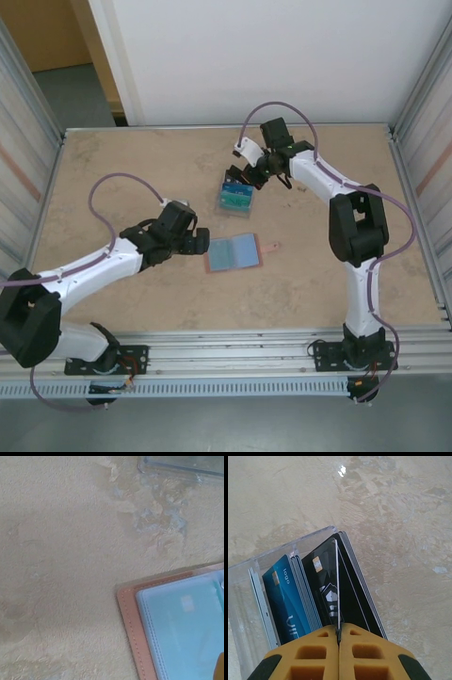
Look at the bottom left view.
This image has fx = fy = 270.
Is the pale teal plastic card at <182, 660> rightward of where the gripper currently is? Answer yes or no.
Yes.
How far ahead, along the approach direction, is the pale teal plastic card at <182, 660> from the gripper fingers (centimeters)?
6.6 centimeters.
